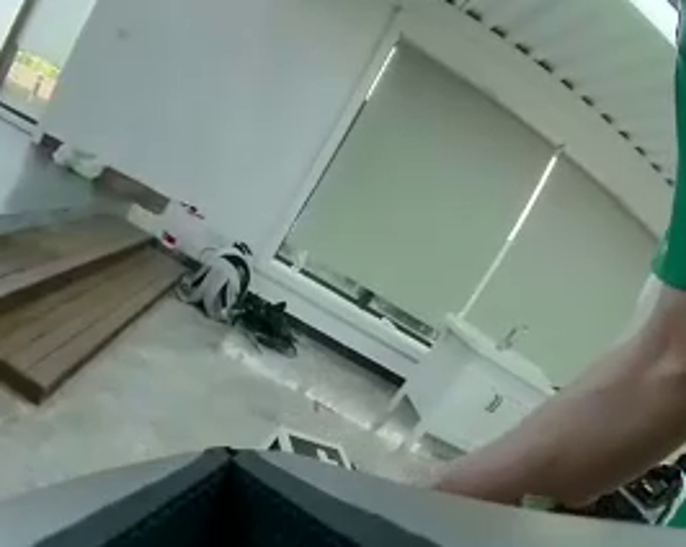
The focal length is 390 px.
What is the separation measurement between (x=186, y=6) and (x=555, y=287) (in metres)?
4.132

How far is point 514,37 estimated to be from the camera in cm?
288.0

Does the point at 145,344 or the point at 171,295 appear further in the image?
the point at 171,295

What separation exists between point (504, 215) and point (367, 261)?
4.299 ft

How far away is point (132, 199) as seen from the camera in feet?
9.287

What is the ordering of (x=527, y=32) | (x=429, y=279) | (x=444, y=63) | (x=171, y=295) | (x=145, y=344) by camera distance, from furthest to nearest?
(x=429, y=279)
(x=444, y=63)
(x=527, y=32)
(x=171, y=295)
(x=145, y=344)

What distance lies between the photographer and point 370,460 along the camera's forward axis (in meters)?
2.073

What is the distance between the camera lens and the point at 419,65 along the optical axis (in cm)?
315.4

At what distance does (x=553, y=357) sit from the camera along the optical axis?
3945 millimetres

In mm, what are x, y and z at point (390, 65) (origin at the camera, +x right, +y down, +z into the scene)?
(457, -1713, 3118)

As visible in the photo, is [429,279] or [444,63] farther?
[429,279]

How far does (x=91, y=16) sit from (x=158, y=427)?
131.84 inches

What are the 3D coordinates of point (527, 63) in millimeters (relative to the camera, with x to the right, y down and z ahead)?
(1607, -1706, 3063)

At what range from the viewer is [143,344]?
169.7 centimetres

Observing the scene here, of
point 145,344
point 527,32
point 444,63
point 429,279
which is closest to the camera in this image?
point 145,344

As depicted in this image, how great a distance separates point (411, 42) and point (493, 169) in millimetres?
1279

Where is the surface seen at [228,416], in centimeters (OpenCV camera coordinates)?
(-48.9, 64.9, 164.0)

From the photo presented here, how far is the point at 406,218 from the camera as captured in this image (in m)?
3.429

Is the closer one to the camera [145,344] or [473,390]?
[145,344]

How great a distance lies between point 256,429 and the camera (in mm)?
1690

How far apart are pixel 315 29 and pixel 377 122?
899mm

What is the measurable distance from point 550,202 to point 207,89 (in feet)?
10.418

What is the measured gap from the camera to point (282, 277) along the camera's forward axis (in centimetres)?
321.6
